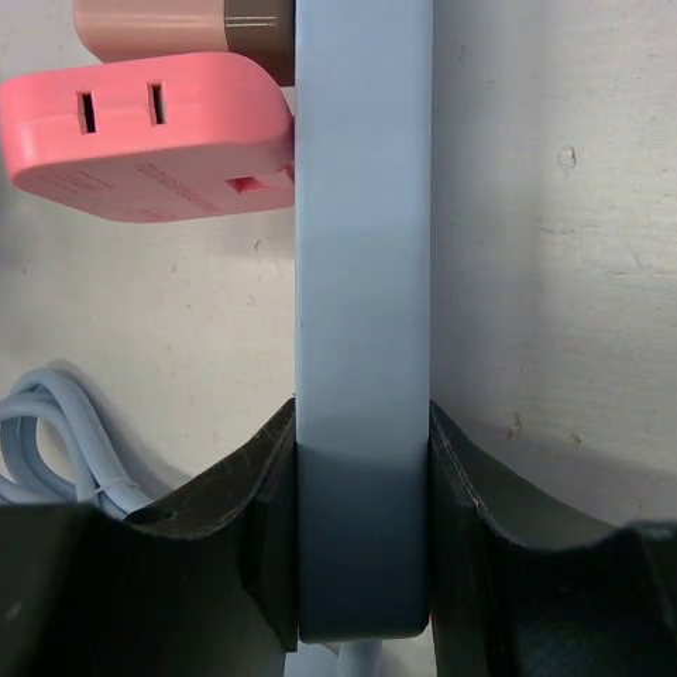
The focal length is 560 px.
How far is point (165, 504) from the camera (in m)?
0.08
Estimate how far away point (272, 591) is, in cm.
9.3
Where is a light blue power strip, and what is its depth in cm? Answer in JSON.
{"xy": [364, 50], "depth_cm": 10.5}
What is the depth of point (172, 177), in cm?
11.2
